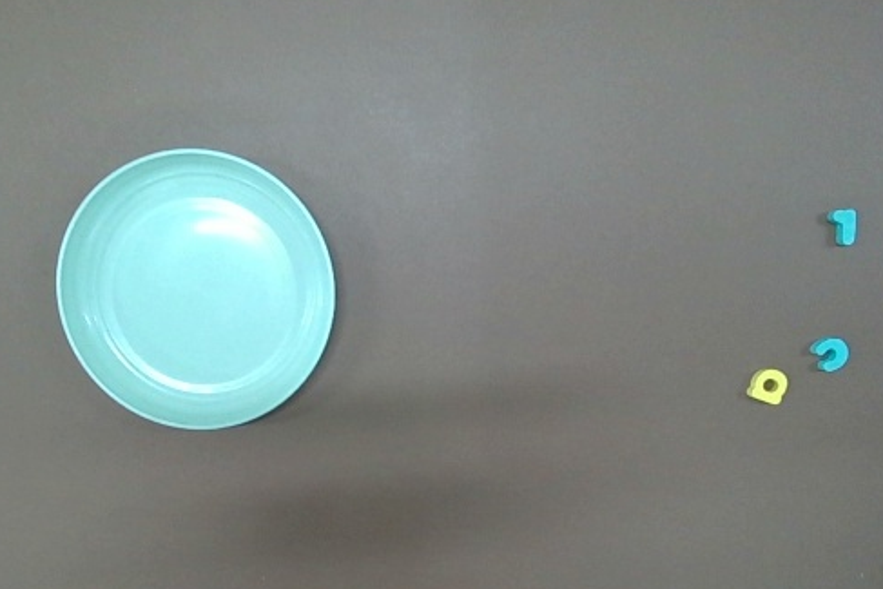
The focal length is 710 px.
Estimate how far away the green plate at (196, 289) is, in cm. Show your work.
Physical size ≈ 20.0 cm
Edges: (94, 188), (297, 390)
Size in pixels = √((297 − 94)² + (390 − 188)²) = 286 px
Distance from the camera = focal length × physical size / size in pixels = 710 × 20.0 / 286 = 49.7 cm
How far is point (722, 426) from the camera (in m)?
0.54
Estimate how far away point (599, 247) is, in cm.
51.4
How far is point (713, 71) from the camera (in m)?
0.49
